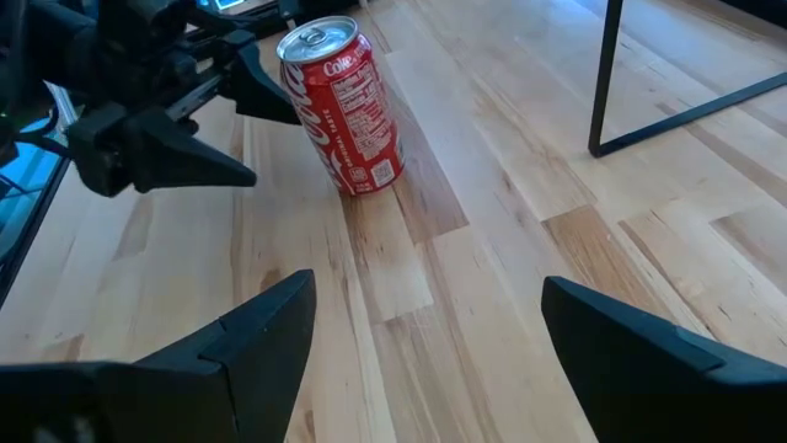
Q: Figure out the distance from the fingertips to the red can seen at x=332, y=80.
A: Close to 184 millimeters.
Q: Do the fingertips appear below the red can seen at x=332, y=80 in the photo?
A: Yes.
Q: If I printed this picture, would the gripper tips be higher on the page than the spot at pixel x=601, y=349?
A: Yes.
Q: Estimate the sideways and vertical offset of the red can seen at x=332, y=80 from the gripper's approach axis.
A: Shift 53 millimeters left and 52 millimeters up.
